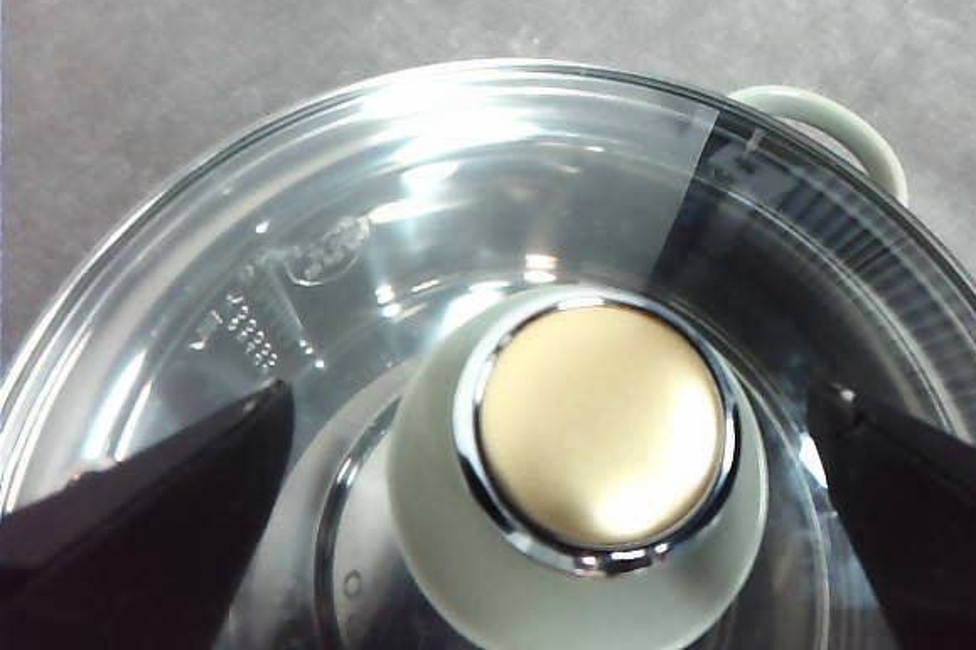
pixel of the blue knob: Blue knob not found.
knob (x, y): [599, 431]
